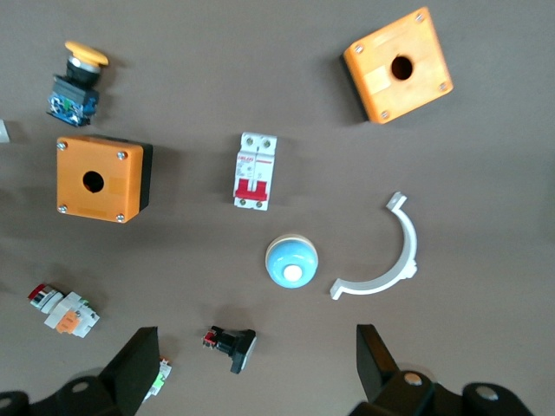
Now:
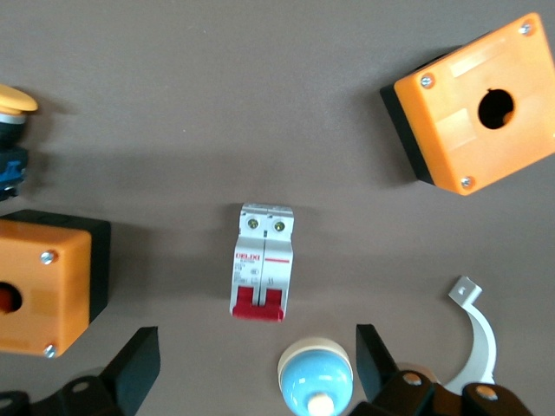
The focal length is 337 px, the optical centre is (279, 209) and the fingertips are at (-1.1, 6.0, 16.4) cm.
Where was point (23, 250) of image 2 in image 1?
[105, 150]
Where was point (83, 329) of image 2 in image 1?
[136, 213]
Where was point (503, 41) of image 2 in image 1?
[405, 25]
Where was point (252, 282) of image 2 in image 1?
[248, 175]
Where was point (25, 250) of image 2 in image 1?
[107, 150]
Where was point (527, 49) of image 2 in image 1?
[420, 30]
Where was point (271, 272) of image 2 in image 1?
[260, 169]
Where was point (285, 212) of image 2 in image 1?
[271, 136]
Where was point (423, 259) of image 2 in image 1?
[368, 178]
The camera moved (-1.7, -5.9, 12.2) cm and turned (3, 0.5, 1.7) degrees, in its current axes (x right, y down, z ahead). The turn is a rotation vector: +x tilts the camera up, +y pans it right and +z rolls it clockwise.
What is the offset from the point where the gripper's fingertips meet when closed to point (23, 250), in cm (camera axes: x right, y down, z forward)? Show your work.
Same point in image 1: (105, 150)
Lens distortion: small
With the camera's turn undone = (105, 150) rotated by (-3, -0.5, -1.7) degrees = (101, 173)
Parallax in x = 101 - 23 = 78 px
Pixels from centre = 101 - 279 = -178 px
Depth = (focal length * move right - pixels from centre * move ahead) / parallax = (337 * (-1.7) - (-178) * 12.2) / 78 = (-572.9 - (-2171.6)) / 78 = 1598.7 / 78 = 20.5 cm
Right of the camera ~ -15.8 cm
Down from the camera ~ 2.5 cm
Offset = (right, down, depth) - fingertips = (-15.8, 2.5, 20.5) - (-1.1, 6.0, 16.4) = (-14.7, -3.5, 4.1) cm
Between the fingers? no
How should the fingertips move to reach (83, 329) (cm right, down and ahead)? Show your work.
Same point in image 1: (136, 213)
Lens distortion: small
With the camera's turn undone = (136, 213) rotated by (-3, -0.5, -1.7) degrees = (133, 235)
Parallax in y = 235 - 329 = -94 px
Pixels from centre = 235 - 209 = 26 px
Depth = (focal length * move down - pixels from centre * move ahead) / parallax = (337 * (-5.9) - 26 * 12.2) / (-94) = (-1988.3 - 317.2) / (-94) = -2305.5 / (-94) = 24.5 cm
Right of the camera ~ -14.4 cm
Down from the camera ~ 8.9 cm
Offset = (right, down, depth) - fingertips = (-14.4, 8.9, 24.5) - (-1.1, 6.0, 16.4) = (-13.3, 2.9, 8.1) cm
Between the fingers? no
